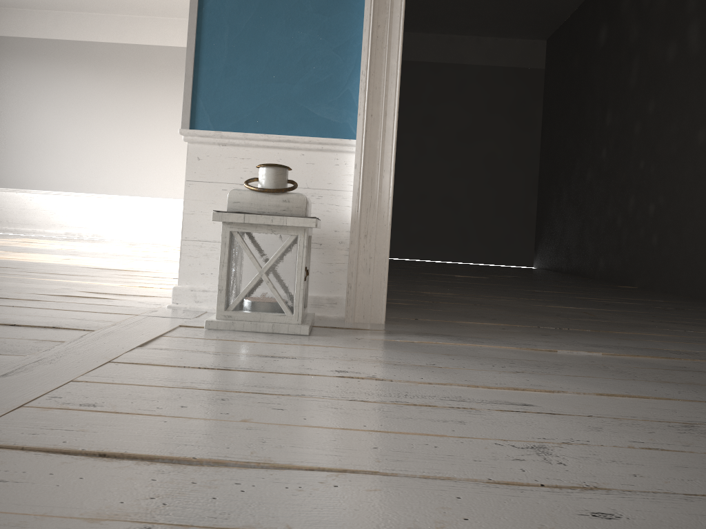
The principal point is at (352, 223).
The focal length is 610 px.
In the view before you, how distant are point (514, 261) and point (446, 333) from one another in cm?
639

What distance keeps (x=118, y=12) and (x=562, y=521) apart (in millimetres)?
8634

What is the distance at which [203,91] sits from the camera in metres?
2.03

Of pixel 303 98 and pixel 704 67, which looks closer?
pixel 303 98

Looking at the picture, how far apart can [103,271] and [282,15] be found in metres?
1.89

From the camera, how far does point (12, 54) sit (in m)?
8.11

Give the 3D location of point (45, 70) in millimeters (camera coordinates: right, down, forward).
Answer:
(-4092, -2026, 8108)

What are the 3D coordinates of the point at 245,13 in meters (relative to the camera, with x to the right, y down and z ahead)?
(-0.36, -0.70, 2.04)

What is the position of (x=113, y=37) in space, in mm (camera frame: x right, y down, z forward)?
(-3185, -2466, 8110)

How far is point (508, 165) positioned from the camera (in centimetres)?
802

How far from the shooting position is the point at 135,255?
16.0ft

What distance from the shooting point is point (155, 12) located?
7.91 metres

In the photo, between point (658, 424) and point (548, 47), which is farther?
point (548, 47)

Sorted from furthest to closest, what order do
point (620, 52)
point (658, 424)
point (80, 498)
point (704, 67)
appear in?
point (620, 52)
point (704, 67)
point (658, 424)
point (80, 498)

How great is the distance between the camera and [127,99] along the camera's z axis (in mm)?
8091

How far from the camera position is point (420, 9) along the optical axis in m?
7.25

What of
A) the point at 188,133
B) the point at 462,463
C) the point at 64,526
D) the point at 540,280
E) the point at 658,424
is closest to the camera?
the point at 64,526

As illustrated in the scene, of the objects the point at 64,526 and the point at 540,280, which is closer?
the point at 64,526

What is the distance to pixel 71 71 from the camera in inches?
319

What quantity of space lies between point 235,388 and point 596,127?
5811 millimetres

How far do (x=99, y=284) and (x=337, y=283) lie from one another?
120cm

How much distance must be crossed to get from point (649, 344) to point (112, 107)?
25.2ft

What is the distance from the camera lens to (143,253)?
525 centimetres
